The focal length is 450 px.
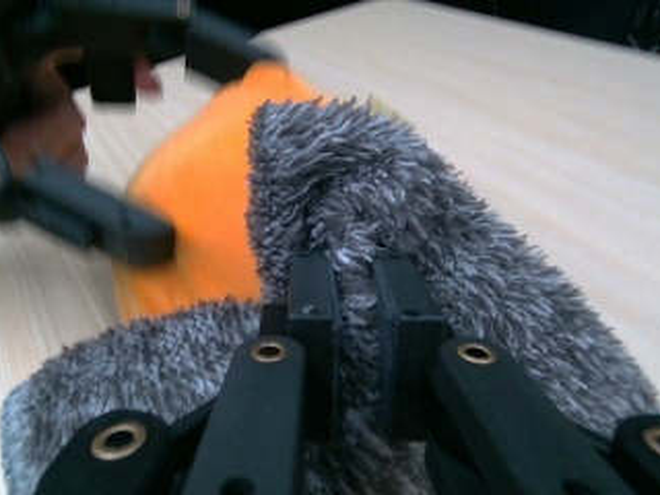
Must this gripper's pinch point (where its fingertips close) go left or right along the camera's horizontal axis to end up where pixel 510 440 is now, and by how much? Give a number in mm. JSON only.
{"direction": "right", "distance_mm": 19}

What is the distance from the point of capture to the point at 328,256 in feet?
0.310

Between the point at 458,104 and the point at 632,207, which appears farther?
the point at 458,104

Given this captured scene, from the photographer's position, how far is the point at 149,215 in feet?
0.366

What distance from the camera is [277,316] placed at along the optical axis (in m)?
0.084

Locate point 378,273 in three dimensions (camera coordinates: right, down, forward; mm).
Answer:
(9, 5, 89)

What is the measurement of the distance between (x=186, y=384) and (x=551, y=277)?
0.079 meters

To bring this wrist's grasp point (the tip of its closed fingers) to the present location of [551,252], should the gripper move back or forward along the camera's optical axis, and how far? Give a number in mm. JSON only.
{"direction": "forward", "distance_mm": 138}

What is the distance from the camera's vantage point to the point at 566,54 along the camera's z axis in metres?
0.452

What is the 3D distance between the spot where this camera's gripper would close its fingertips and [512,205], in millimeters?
204

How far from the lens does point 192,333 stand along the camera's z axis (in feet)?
0.294

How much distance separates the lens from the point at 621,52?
0.450m

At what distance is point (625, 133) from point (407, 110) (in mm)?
159

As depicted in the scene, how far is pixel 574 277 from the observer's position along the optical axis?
236 millimetres

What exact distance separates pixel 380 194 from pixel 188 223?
4.7 cm

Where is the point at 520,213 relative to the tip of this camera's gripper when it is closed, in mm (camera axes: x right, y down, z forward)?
(112, -27, 163)

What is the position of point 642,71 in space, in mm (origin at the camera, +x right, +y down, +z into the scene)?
(277, -157, 416)

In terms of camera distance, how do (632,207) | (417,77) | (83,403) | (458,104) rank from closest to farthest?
(83,403) < (632,207) < (458,104) < (417,77)

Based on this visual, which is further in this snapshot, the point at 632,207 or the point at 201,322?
the point at 632,207

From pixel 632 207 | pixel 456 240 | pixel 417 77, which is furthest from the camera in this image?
pixel 417 77

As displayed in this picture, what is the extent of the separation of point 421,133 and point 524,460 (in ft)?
1.070

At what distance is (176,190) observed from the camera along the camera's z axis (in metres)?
0.114

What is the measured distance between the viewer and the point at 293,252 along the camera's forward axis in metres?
0.094

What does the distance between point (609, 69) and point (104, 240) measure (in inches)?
18.41

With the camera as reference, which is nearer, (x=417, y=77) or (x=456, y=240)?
(x=456, y=240)

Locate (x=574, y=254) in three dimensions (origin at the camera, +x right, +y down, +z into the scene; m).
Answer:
(0.131, 0.004, 0.249)

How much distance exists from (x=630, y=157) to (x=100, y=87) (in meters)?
0.326
